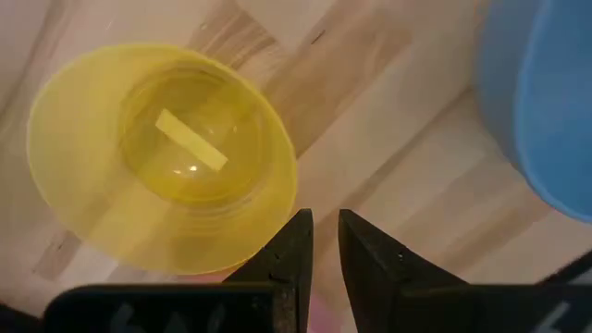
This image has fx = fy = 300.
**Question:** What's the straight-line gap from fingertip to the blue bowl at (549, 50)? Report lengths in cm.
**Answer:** 16.6 centimetres

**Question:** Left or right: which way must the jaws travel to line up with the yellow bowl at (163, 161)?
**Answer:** left

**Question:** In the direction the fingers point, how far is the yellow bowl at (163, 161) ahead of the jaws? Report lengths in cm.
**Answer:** 8.6 centimetres

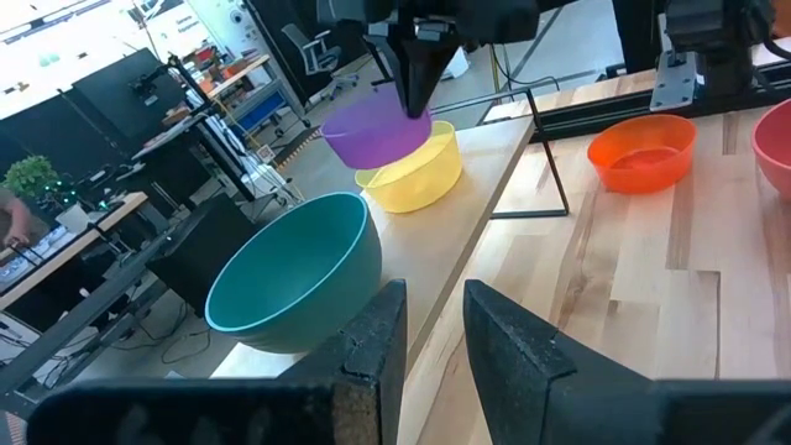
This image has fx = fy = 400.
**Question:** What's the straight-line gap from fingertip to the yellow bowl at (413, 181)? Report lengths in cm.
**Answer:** 28.9 centimetres

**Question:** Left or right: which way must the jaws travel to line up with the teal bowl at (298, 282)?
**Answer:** left

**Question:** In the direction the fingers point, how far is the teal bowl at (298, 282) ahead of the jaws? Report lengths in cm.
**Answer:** 24.1 centimetres

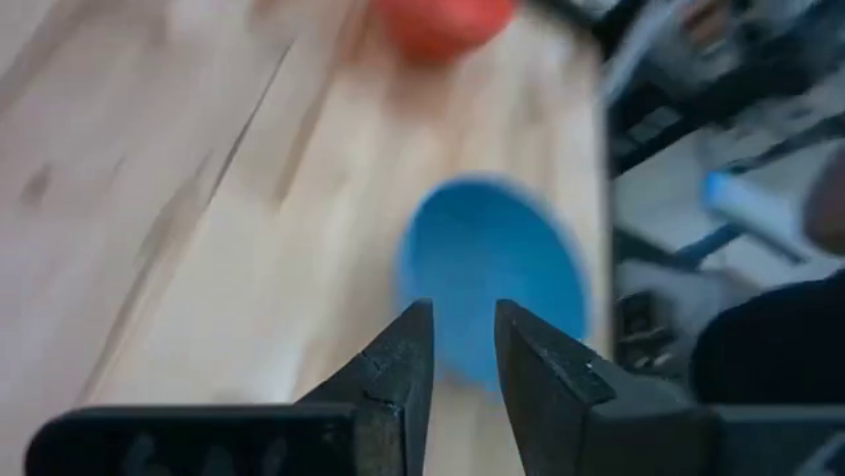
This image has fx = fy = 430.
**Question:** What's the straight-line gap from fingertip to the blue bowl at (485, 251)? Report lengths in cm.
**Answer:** 25.5 centimetres

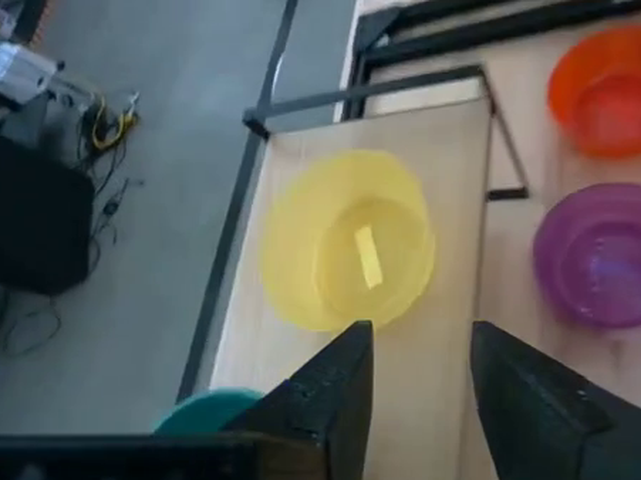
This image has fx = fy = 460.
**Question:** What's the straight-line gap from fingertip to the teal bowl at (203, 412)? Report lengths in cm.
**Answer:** 19.2 centimetres

